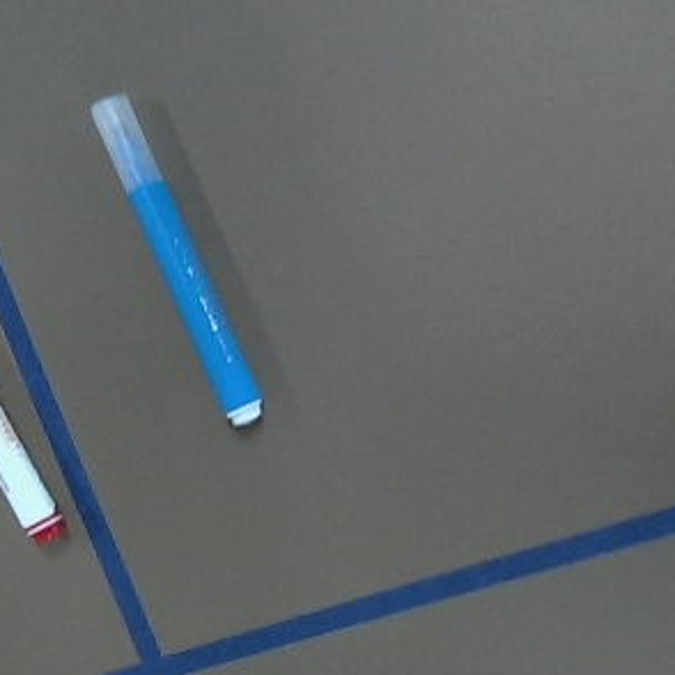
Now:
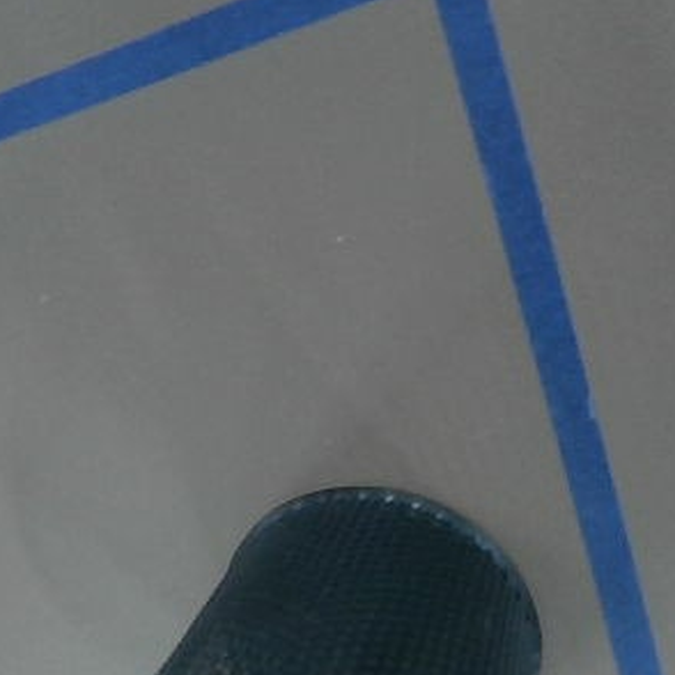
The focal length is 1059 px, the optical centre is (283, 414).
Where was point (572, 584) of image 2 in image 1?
out of view
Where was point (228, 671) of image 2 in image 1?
out of view
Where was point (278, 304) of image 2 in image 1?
out of view
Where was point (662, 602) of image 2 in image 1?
out of view
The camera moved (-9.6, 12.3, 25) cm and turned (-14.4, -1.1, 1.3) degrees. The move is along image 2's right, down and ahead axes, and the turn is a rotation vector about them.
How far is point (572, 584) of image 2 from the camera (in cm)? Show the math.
Match in image 1: out of view, so can't triangulate
Estimated depth ≈ 25.1 cm
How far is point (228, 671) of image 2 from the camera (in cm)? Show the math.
Match in image 1: out of view, so can't triangulate
Estimated depth ≈ 19.7 cm
